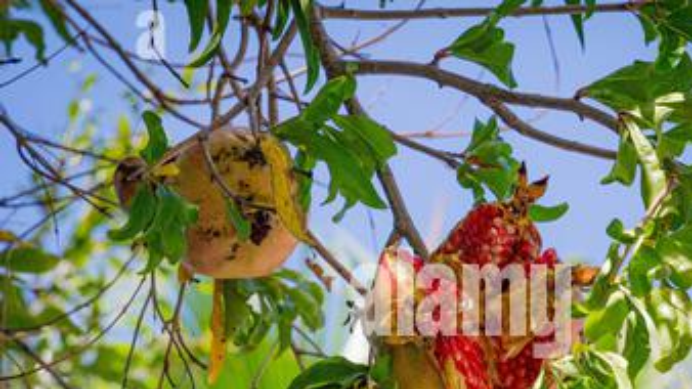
- Compute the depth of the cracked open pomegranate at (447, 355) in camera coordinates. Report lengths in cm.
- around 108.0 centimeters
- Measure how far the yellow leaf at (285, 189) and the whole pomegranate fruit at (213, 203) are from each other. Report lengths in cm.
- around 5.2 centimeters
- Depth to the yellow leaf at (285, 189), please. Report lengths in cm.
- around 114.8 centimeters
- Estimate how far from the lens the whole pomegranate fruit at (213, 203) is. Report lengths in cm.
- around 118.0 centimeters
- distance camera the point at (396, 283)
Report lengths in cm.
- around 108.4 centimeters
- How far back from the lens is the point at (684, 21) in cm?
- around 117.6 centimeters
- what depth is the point at (531, 287) at
Report lengths in cm.
- around 107.3 centimeters
- Compute the depth of the point at (150, 156) in camera coordinates. Report lengths in cm.
- around 114.4 centimeters
